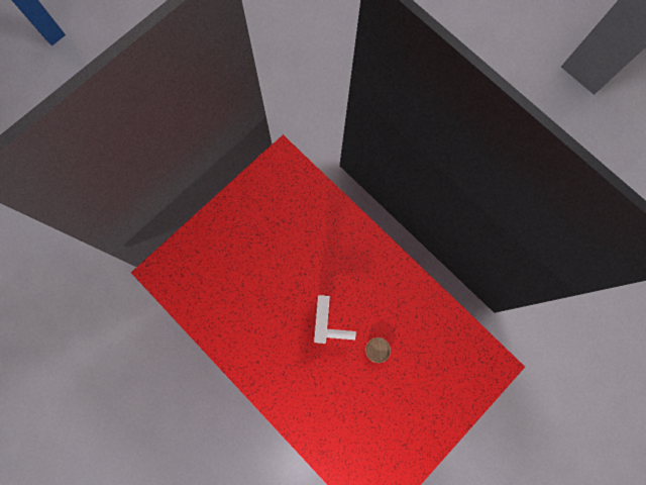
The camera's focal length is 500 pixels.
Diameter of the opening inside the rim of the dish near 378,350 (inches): 2.2 inches
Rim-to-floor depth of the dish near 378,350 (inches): 0.5 inches
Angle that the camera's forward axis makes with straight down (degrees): 12°
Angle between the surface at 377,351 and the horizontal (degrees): 0°
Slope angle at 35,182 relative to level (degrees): 90°
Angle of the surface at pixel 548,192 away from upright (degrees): 0°
